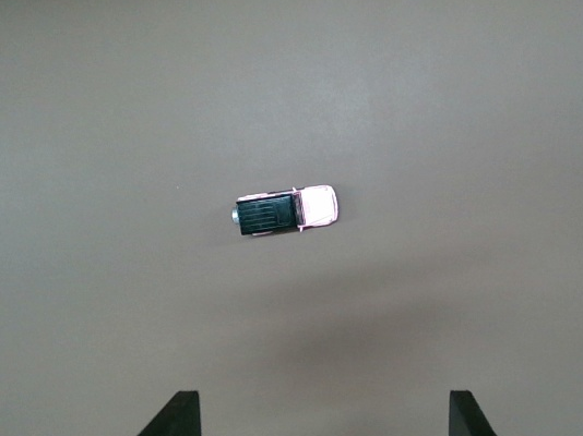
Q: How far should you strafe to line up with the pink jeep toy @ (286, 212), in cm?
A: Left by 7.2cm.
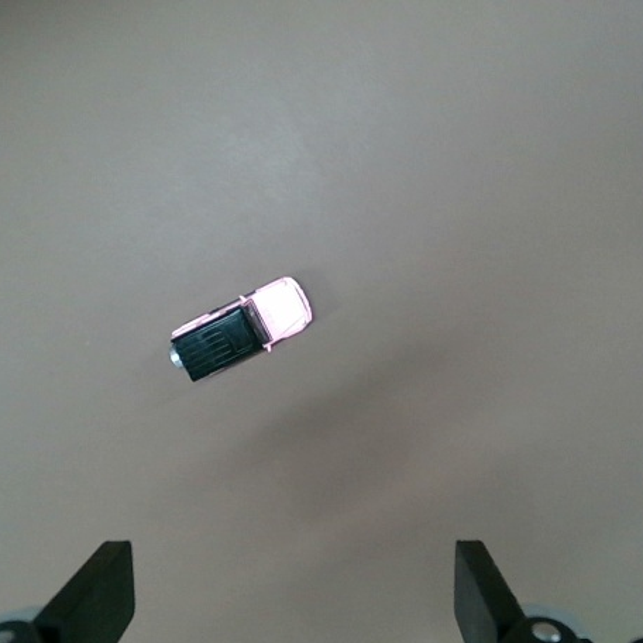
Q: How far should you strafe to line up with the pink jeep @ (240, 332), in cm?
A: Left by 6.9cm.
